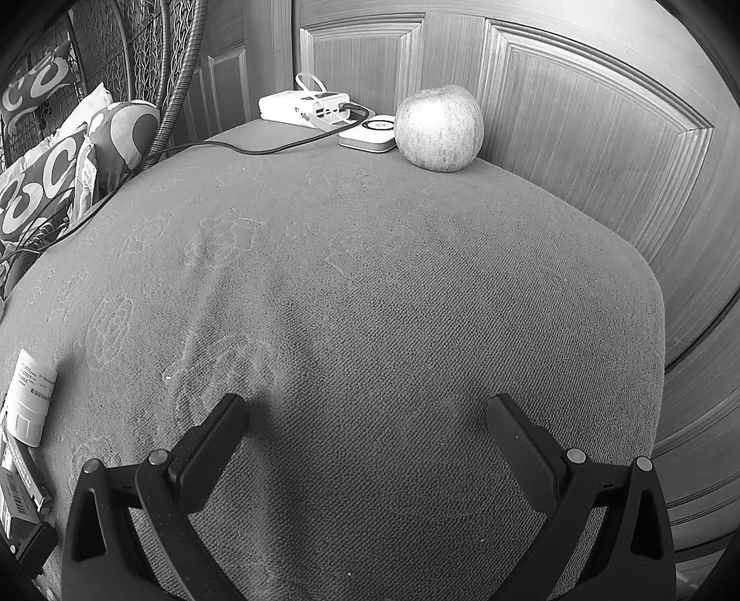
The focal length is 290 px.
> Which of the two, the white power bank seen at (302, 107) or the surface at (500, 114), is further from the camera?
the white power bank seen at (302, 107)
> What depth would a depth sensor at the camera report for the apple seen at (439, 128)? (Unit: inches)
approx. 7.5 inches
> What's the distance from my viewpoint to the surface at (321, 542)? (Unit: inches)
approx. 3.2 inches
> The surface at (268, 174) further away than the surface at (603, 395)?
yes
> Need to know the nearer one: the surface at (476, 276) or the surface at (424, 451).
the surface at (424, 451)
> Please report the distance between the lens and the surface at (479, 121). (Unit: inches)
approx. 7.5 inches
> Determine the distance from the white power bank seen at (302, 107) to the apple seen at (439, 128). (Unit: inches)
approx. 8.7 inches
